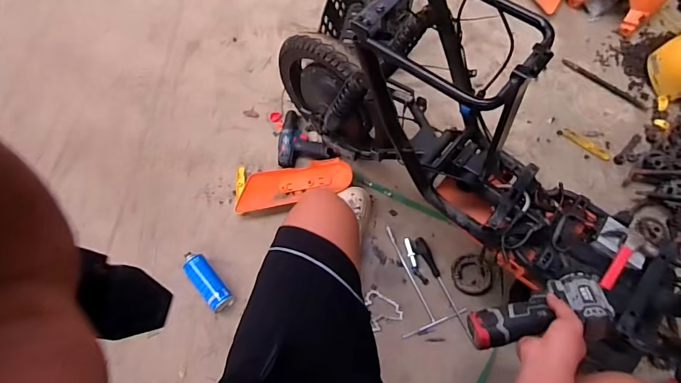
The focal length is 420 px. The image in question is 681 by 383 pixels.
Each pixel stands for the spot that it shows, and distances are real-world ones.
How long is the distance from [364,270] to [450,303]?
25.1 centimetres

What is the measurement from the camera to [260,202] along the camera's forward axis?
4.129 ft

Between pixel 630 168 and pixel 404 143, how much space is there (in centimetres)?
93.2

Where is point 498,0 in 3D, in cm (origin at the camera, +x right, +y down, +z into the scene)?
(26.8, -32.2, 70.4)

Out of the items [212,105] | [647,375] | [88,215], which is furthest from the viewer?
[212,105]

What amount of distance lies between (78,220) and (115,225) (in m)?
0.104

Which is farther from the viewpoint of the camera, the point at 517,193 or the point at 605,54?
the point at 605,54

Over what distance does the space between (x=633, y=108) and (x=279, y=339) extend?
4.800 feet

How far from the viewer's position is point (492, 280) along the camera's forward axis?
3.798 ft

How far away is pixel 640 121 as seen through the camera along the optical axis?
1.395 metres

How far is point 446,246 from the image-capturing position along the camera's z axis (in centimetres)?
122.3

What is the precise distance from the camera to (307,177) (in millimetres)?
1278

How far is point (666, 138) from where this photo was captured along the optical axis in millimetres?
1359

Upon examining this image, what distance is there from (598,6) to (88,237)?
1914mm

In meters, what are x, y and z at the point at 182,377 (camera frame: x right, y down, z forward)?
(-0.415, 0.489, 1.095)

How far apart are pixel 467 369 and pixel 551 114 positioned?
870 mm

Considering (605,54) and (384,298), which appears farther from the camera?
(605,54)

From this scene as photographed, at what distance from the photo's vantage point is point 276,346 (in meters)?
0.529

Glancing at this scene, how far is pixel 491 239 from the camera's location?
94.4 centimetres

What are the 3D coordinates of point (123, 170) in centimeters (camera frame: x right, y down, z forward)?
(-69.7, -6.7, 133.3)

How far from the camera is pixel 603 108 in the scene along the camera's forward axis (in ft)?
4.663

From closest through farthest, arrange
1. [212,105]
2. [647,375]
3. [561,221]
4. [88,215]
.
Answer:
[561,221]
[647,375]
[88,215]
[212,105]
